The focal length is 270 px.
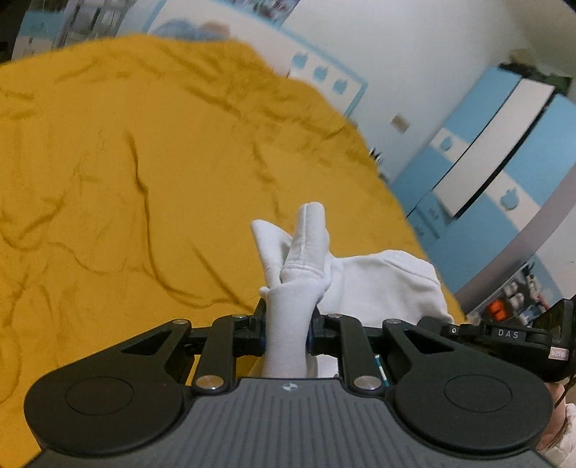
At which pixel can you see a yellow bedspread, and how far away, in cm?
(126,173), 32.8 cm

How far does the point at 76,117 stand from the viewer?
332 millimetres

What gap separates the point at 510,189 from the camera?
122.1 centimetres

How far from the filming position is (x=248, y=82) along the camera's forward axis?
1102 millimetres

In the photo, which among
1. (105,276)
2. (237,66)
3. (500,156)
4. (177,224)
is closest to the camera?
(105,276)

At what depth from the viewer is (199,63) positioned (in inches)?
36.48

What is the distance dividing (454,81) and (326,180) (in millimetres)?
1894

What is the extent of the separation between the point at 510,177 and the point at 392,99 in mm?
1044

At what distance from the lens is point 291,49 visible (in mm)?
1415

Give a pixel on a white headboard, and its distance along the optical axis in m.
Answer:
(317, 68), 1.516 m

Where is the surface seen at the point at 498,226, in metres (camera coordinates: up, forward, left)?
(0.084, 1.265, -1.275)

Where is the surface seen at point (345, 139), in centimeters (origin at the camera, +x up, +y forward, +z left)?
(53.0, 132.1, -29.4)

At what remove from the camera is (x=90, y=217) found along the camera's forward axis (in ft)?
0.800

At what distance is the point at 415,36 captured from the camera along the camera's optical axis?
4.544 ft

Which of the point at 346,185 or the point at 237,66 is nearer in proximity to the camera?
the point at 346,185

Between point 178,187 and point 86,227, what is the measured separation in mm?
166

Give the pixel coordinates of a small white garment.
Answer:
(378, 284)

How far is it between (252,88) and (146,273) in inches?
44.93

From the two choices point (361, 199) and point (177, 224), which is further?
point (361, 199)

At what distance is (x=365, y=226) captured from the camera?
2.220 ft
